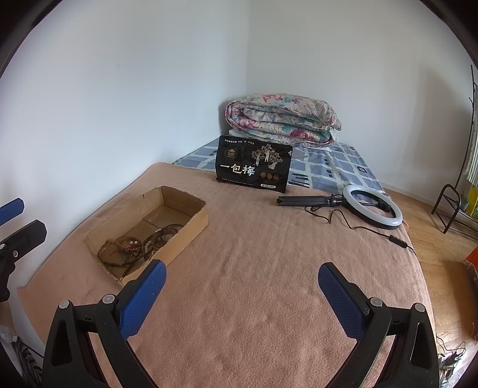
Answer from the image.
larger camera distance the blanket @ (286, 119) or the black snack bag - The blanket.
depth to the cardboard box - 48.6 centimetres.
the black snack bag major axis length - 23.5 centimetres.
